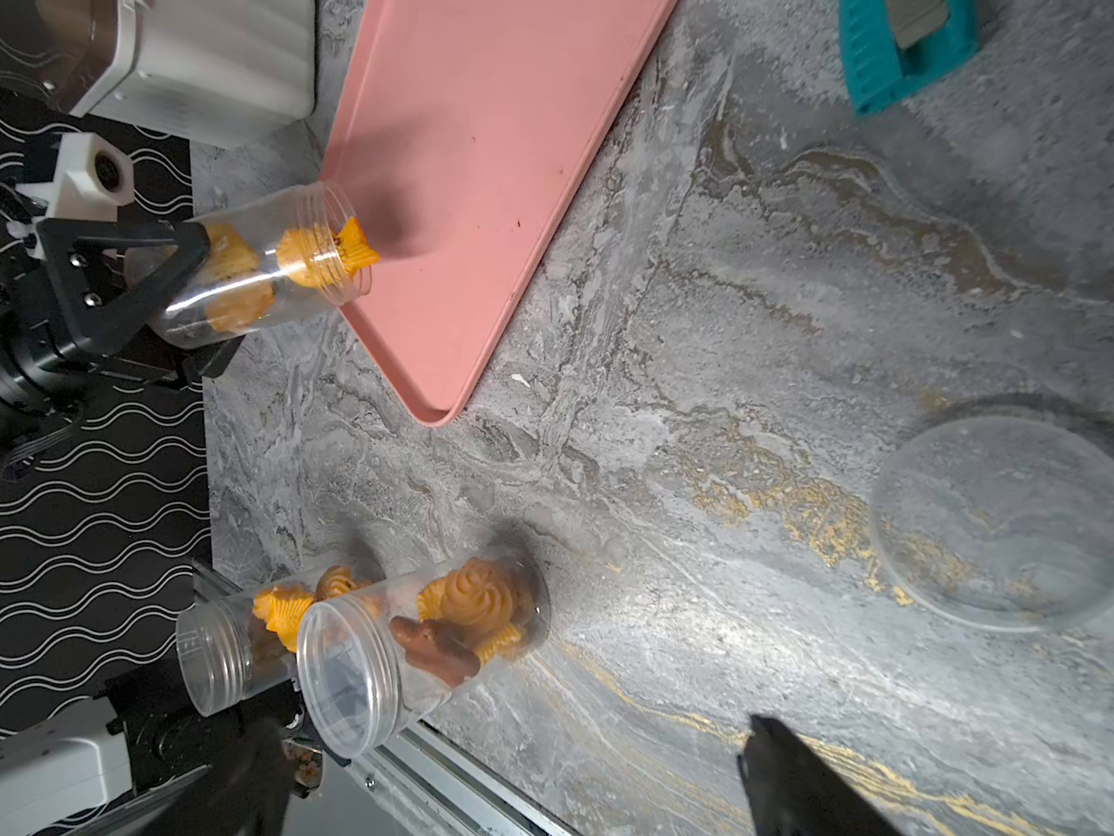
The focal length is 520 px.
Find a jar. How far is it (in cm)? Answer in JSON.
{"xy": [411, 639], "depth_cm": 24.1}
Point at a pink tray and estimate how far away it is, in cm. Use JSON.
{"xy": [484, 95], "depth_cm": 29.5}
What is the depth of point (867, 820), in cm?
7.2
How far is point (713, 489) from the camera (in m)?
0.231
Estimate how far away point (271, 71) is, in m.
0.380
